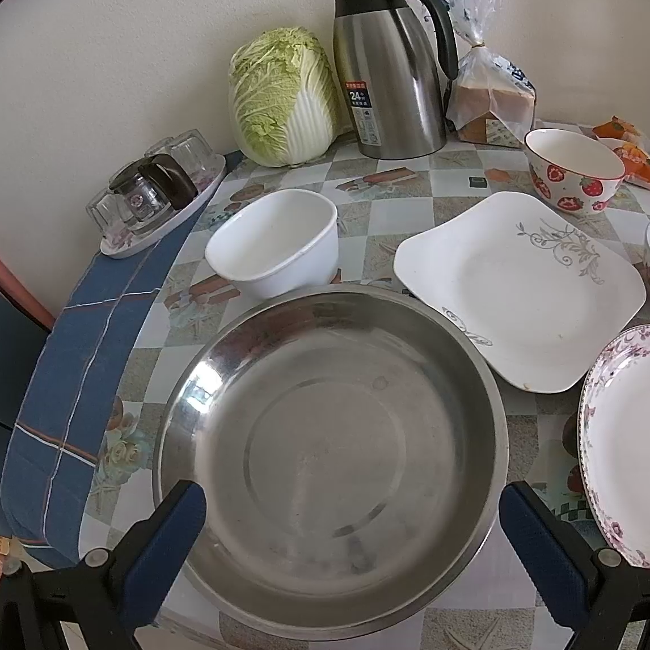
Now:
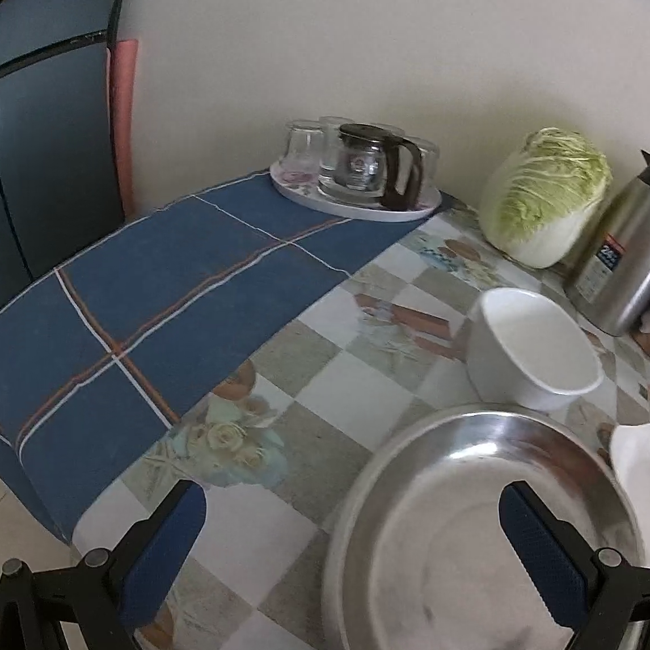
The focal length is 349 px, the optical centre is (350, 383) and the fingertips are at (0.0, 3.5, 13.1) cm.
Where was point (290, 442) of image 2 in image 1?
[147, 431]
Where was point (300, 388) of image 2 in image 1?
[144, 392]
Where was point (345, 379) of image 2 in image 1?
[167, 367]
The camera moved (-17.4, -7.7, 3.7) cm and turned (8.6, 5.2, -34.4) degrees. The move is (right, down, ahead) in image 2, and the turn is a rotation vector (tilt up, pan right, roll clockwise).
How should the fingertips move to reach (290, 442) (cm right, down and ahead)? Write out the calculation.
In image 1: (147, 431)
Lens distortion: too large to triangulate
Depth: about 22.2 cm
Right of the camera = (x - centre x) * depth / focal length = (290 - 350) * 22.2 / 349 = -3.8 cm
Down from the camera = (y - centre y) * depth / focal length = (442 - 383) * 22.2 / 349 = 3.8 cm
Offset = (right, down, depth) - fingertips = (-3.8, 3.8, 22.2) - (0.0, 3.5, 13.1) = (-3.8, 0.3, 9.1) cm
If I closed now, would that point be between the fingertips? no
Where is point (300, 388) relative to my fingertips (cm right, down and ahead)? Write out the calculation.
In image 1: (144, 392)
Lens distortion: too large to triangulate
Depth: about 24.9 cm
Right of the camera = (x - centre x) * depth / focal length = (300 - 350) * 24.9 / 349 = -3.6 cm
Down from the camera = (y - centre y) * depth / focal length = (388 - 383) * 24.9 / 349 = 0.4 cm
Offset = (right, down, depth) - fingertips = (-3.6, 0.4, 24.9) - (0.0, 3.5, 13.1) = (-3.6, -3.1, 11.8) cm
If I closed now, would that point be between the fingertips? no
